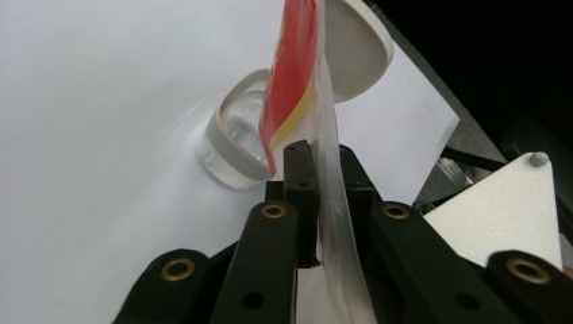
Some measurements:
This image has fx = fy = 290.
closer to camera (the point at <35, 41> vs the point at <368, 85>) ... the point at <368, 85>
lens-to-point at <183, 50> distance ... 31.5 cm
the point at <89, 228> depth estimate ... 24.5 cm
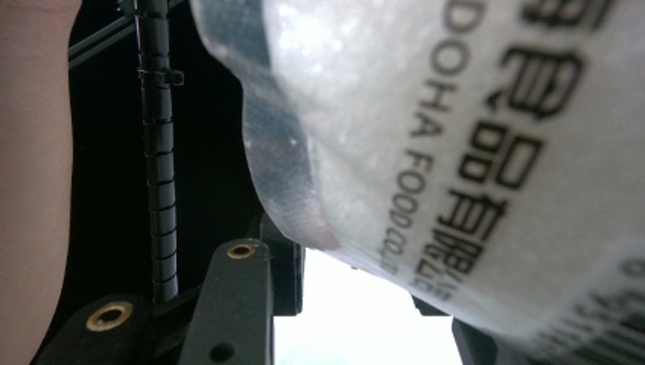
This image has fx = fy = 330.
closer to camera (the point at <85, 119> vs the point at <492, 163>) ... the point at <492, 163>
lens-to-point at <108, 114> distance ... 78.6 cm
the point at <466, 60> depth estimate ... 4.1 cm
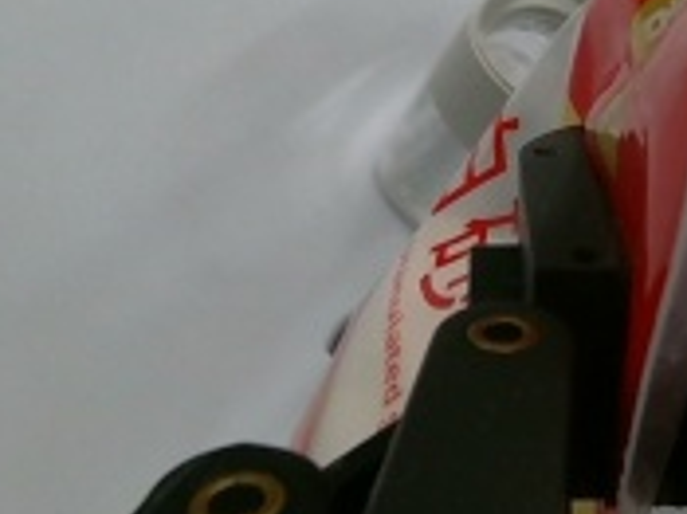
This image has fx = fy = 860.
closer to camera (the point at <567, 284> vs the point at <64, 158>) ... the point at <567, 284>
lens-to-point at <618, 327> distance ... 8.3 cm
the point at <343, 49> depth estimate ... 37.3 cm
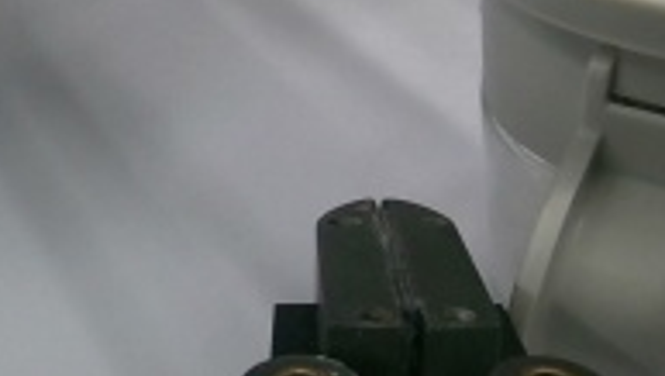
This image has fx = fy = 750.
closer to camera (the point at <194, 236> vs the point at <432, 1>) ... the point at <194, 236>
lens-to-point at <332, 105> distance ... 22.1 cm
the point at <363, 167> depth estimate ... 20.6 cm
